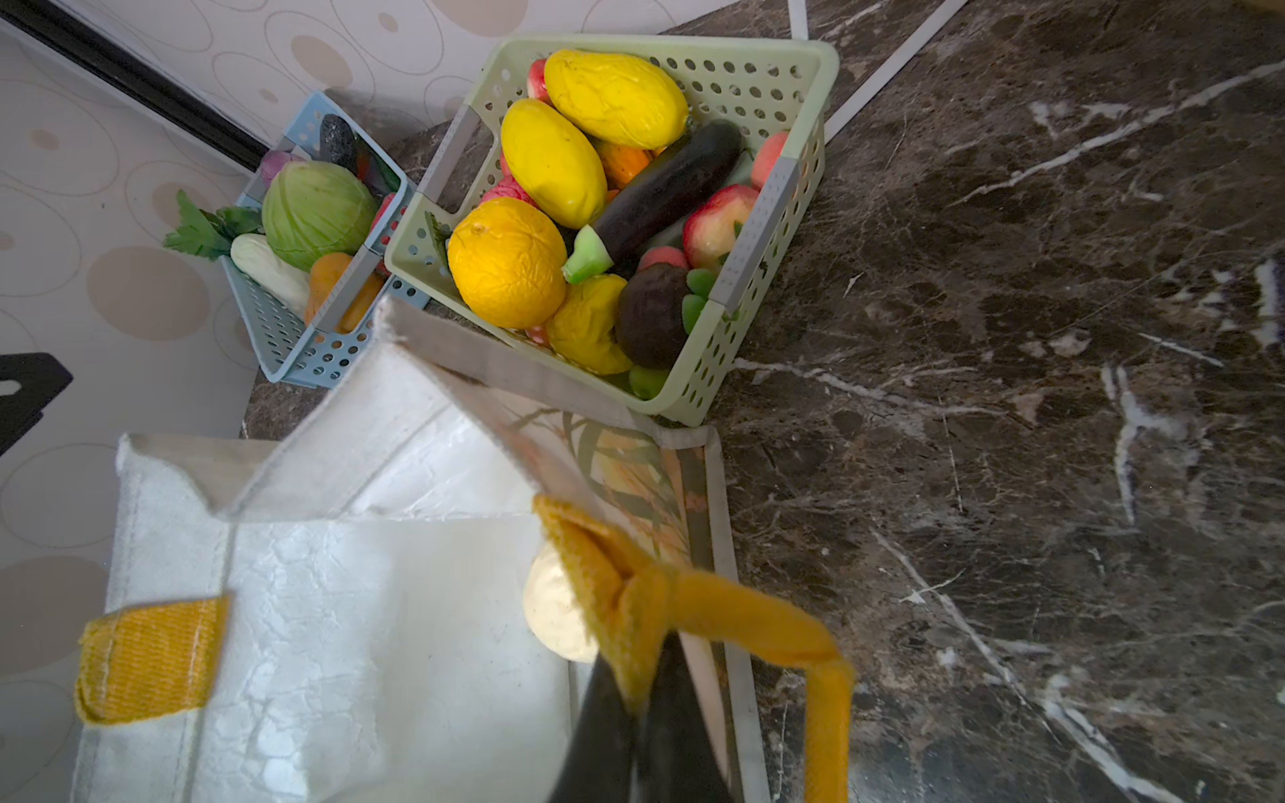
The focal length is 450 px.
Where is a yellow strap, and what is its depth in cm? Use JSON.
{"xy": [149, 650], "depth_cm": 20.6}
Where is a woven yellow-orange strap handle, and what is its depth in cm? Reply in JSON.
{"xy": [631, 626], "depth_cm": 7.8}
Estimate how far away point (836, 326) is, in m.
0.283
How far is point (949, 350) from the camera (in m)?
0.254
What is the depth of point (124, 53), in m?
0.506
